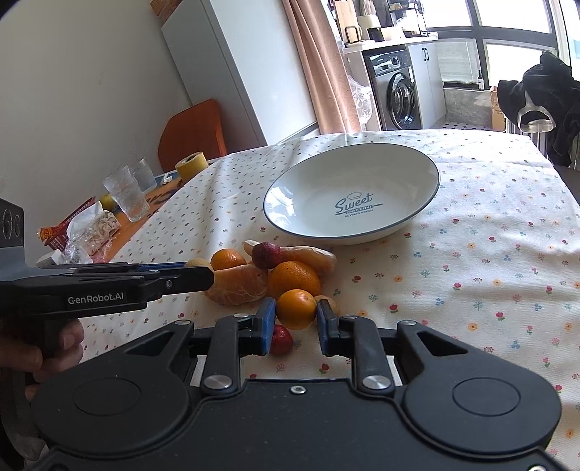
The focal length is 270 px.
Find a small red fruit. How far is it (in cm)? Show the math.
Pixel: (266, 254)
Endpoints: (252, 260), (281, 250)
Apparent span = sqrt((281 - 252)**2 + (260 - 250)**2) = 31 px
True span ~ 2.7 cm
Depth = focal length * true span / apparent span = 270 * 2.7 / 31 = 23.5 cm
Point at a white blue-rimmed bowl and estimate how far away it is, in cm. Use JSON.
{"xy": [349, 195], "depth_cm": 33.7}
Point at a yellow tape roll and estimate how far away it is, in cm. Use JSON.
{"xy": [194, 164], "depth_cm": 61.2}
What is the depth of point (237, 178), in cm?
52.4
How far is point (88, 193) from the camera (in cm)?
105.1
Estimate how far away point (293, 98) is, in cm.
112.4
